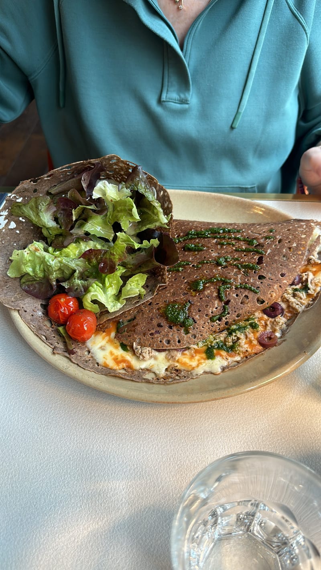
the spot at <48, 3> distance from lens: 21 in
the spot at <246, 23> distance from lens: 20 in
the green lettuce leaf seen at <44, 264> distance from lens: 17 in
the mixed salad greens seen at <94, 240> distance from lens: 18 in
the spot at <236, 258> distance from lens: 17 in
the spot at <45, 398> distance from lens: 15 in
